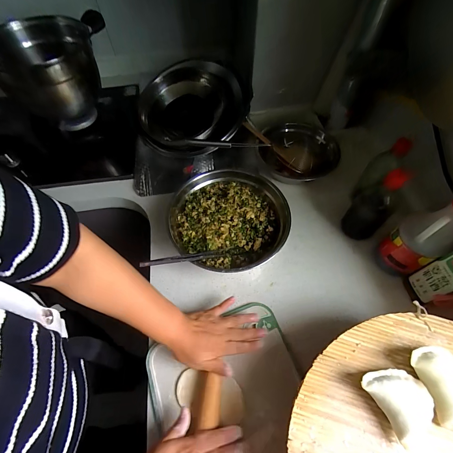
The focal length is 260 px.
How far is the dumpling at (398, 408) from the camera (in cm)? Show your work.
Edges: (369, 372), (418, 443)
Actual size ~ 11.0 cm
Apparent size = sqrt((418 - 369)**2 + (443 - 372)**2) = 86 px
Depth = focal length * actual size / apparent size = 260 * 11.0 / 86 = 33.3 cm
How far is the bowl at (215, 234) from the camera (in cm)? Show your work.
Edges: (167, 221), (291, 221)
Actual size ~ 28.2 cm
Apparent size = 291 - 167 = 124 px
Depth = focal length * actual size / apparent size = 260 * 28.2 / 124 = 59.1 cm
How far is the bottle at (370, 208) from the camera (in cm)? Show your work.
Edges: (406, 171), (344, 234)
Actual size ~ 18.7 cm
Apparent size = sqrt((406 - 344)**2 + (234 - 171)**2) = 88 px
Depth = focal length * actual size / apparent size = 260 * 18.7 / 88 = 55.2 cm
